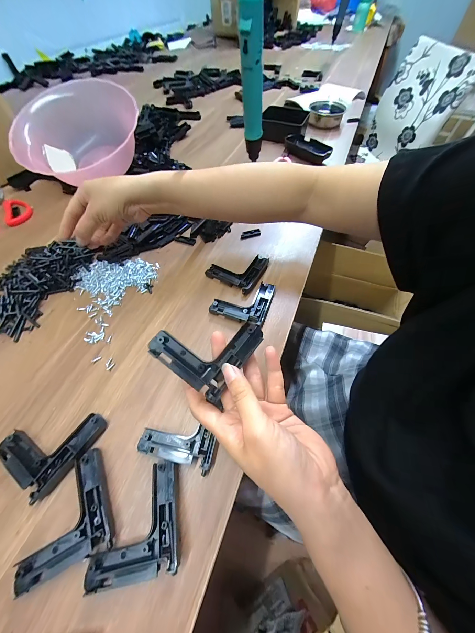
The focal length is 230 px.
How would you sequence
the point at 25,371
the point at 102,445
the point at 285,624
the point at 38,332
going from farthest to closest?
the point at 285,624, the point at 38,332, the point at 25,371, the point at 102,445

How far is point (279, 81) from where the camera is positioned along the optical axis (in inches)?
33.12

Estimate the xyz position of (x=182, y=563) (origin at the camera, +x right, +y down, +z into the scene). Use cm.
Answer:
(-4.5, 20.3, 18.5)

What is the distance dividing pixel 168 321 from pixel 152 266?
103 millimetres

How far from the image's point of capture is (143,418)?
0.794ft

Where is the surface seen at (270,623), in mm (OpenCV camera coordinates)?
(73, 685, 504)

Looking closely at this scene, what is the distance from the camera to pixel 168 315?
310 millimetres

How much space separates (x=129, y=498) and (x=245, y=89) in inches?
21.94

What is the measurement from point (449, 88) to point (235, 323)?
4.309 feet

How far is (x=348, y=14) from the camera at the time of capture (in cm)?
129.9

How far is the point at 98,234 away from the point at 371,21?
2.279 meters

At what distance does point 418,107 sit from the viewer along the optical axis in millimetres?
955

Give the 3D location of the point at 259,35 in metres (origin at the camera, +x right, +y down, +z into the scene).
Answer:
(0.029, -0.367, 0.294)

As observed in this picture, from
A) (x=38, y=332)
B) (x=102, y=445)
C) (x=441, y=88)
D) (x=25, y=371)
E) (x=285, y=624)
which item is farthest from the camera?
(x=441, y=88)

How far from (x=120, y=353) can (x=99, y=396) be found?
52mm

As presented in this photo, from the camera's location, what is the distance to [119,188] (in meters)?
0.260

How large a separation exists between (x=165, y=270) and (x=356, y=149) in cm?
142.9

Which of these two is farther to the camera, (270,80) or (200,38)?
(200,38)

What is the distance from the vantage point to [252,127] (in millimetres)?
407

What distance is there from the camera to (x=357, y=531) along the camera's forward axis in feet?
0.504

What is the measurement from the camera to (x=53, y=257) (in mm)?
343

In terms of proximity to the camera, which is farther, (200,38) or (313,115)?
(200,38)

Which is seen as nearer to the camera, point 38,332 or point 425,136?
point 38,332
